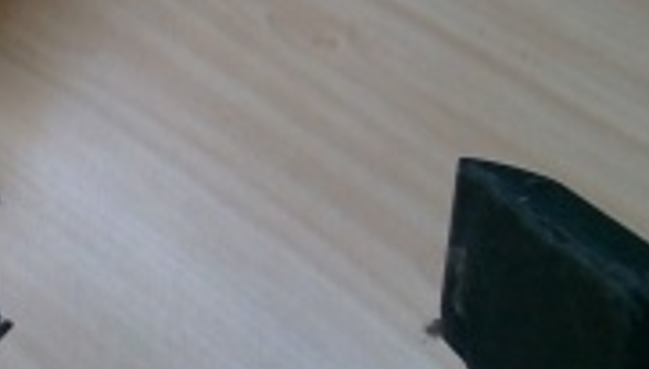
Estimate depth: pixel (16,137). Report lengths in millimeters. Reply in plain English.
I'd say 238 millimetres.
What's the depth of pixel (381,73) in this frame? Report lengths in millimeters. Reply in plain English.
The depth is 298 millimetres.
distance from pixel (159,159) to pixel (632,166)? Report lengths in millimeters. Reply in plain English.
My estimate is 166 millimetres.
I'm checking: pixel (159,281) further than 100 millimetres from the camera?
yes
